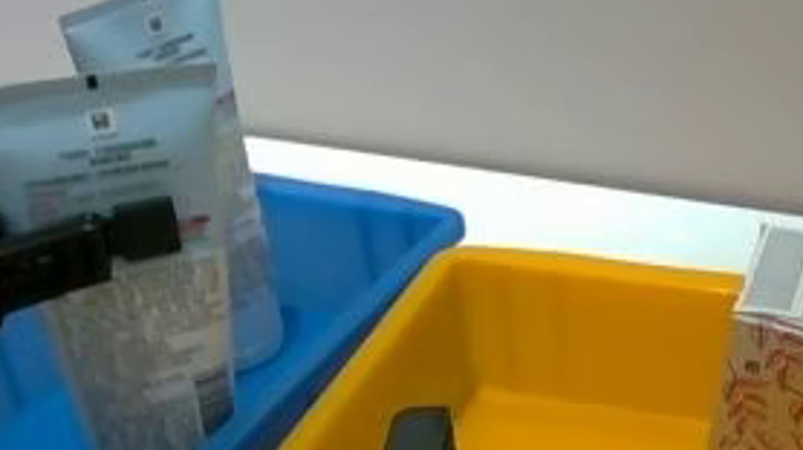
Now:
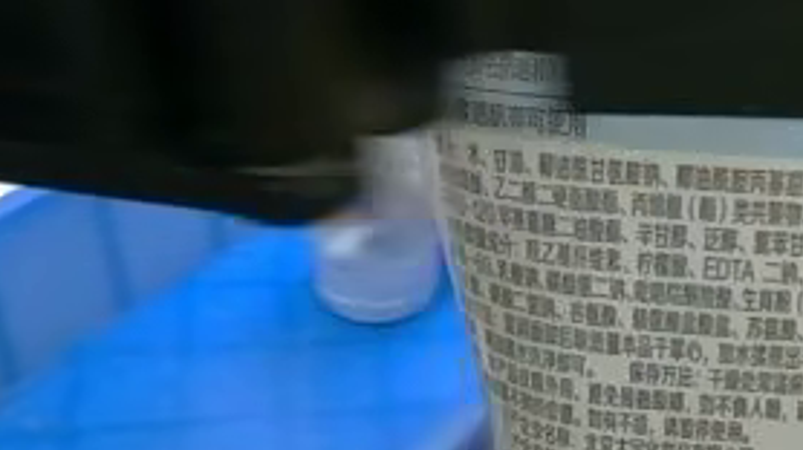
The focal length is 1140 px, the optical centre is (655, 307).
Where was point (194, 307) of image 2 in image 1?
hidden
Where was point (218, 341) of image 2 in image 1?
hidden
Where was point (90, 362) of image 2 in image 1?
out of view
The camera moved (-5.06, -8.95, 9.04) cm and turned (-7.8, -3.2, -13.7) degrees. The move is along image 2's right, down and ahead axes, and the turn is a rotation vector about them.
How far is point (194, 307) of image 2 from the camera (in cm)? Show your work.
Same point in image 1: hidden, so can't triangulate
Depth: about 42.0 cm
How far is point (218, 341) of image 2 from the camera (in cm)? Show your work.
Same point in image 1: hidden, so can't triangulate
Depth: about 40.9 cm
